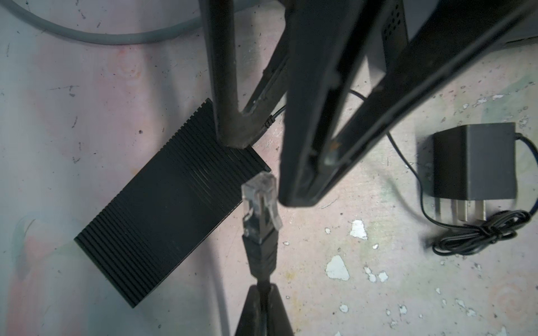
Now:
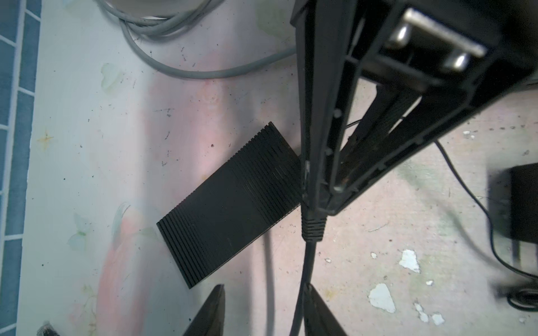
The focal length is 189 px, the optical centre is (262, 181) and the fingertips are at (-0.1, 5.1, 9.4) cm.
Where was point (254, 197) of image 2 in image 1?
[199, 189]
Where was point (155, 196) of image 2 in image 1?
[71, 204]
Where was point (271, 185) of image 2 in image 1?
[217, 173]
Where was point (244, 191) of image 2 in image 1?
[186, 183]
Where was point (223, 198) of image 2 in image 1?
[162, 194]
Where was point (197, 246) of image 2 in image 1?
[135, 256]
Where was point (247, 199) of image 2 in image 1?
[191, 192]
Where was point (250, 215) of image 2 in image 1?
[196, 210]
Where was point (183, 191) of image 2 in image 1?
[108, 192]
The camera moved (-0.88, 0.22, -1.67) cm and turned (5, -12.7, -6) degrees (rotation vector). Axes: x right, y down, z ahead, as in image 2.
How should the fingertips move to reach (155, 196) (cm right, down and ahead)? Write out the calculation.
Match in image 1: (71, 204)
Lens distortion: small
Corrected for the turn = (71, 204) rotated by (-5, 12.7, 6) degrees = (138, 201)
Parallax in x = 138 − 155 = -17 px
Pixels from centre = 138 − 262 = -124 px
Depth = (focal length × move right − pixels from centre × move ahead) ÷ parallax = (189 × (-0.88) − (-124) × (-1.67)) ÷ (-17) = (-166.32 − 207.08) ÷ (-17) = -373.4 ÷ (-17) = 22.0 cm
Right of the camera = (x − centre x) × depth ÷ focal length = (155 − 262) × 22.0 ÷ 189 = -12.5 cm
Down from the camera = (y − centre y) × depth ÷ focal length = (196 − 181) × 22.0 ÷ 189 = 1.7 cm
From the fingertips = (right, down, depth) − fingertips = (-12.5, 1.7, 22.0) − (-0.1, 5.1, 9.4) = (-12.4, -3.4, 12.6) cm
Would the fingertips close on that exact spot? no
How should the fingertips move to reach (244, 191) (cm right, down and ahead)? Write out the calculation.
Match in image 1: (186, 183)
Lens distortion: small
Corrected for the turn = (186, 183) rotated by (-5, 12.7, 6) degrees = (231, 194)
Parallax in x = 231 − 244 = -13 px
Pixels from centre = 231 − 262 = -31 px
Depth = (focal length × move right − pixels from centre × move ahead) ÷ parallax = (189 × (-0.88) − (-31) × (-1.67)) ÷ (-13) = (-166.32 − 51.77) ÷ (-13) = -218.09 ÷ (-13) = 16.8 cm
Right of the camera = (x − centre x) × depth ÷ focal length = (244 − 262) × 16.8 ÷ 189 = -1.6 cm
Down from the camera = (y − centre y) × depth ÷ focal length = (191 − 181) × 16.8 ÷ 189 = 0.9 cm
From the fingertips = (right, down, depth) − fingertips = (-1.6, 0.9, 16.8) − (-0.1, 5.1, 9.4) = (-1.5, -4.2, 7.4) cm
Would the fingertips close on that exact spot? no
